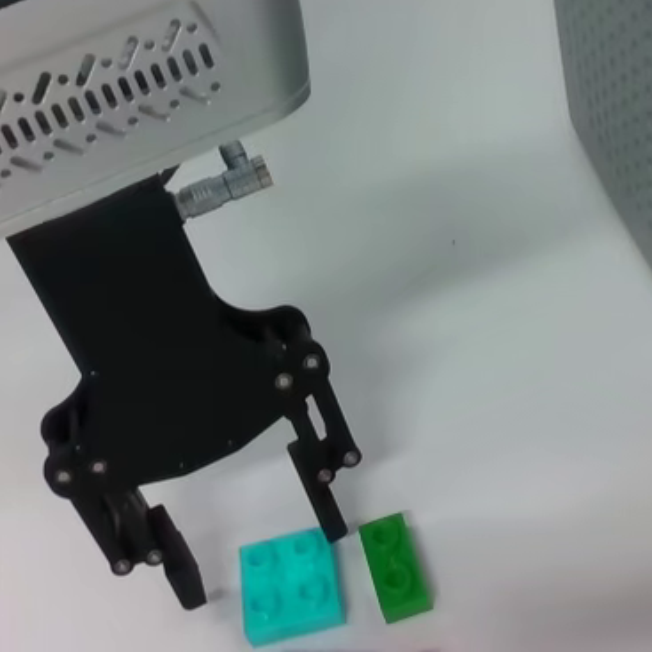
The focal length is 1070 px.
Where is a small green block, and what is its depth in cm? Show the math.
Location: (388, 544)
Endpoints: (379, 521), (410, 615)
Size in pixels = √((410 - 379)² + (615 - 521)²) = 99 px
True size ≈ 3.2 cm
Distance = focal length · true size / size in pixels = 1070 · 3.2 / 99 = 34.6 cm
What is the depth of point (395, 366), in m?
0.410
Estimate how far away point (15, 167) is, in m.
0.217
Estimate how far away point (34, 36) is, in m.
0.204
